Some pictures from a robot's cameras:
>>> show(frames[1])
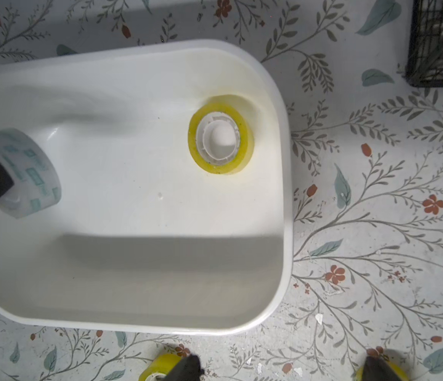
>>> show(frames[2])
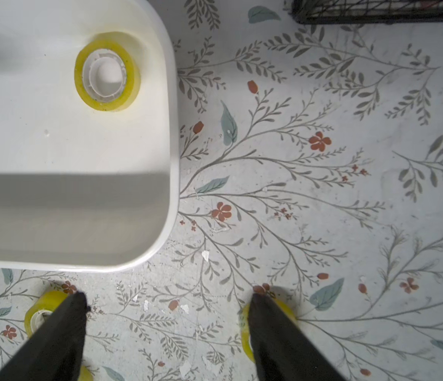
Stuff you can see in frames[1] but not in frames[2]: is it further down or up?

Up.

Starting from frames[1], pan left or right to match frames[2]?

Right.

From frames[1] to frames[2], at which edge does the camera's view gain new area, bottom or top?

Bottom.

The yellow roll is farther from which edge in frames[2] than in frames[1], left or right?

Right.

